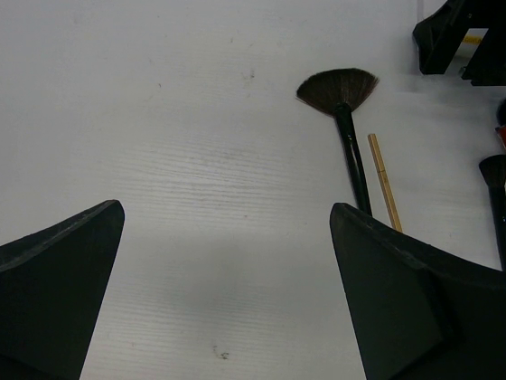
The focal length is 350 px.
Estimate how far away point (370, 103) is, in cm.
37.0
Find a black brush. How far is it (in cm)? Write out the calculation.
Pixel: (494, 166)
Edges: (493, 156), (499, 258)
Size in the image = √((499 − 493)² + (258 − 156)²) = 102 px
Actual size ≈ 10.4 cm
Depth = focal length × actual size ÷ size in the image = 350 × 10.4 ÷ 102 = 35.7 cm
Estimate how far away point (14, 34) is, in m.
0.35
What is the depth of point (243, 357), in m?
0.33
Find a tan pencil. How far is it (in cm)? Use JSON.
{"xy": [374, 145], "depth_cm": 36.1}
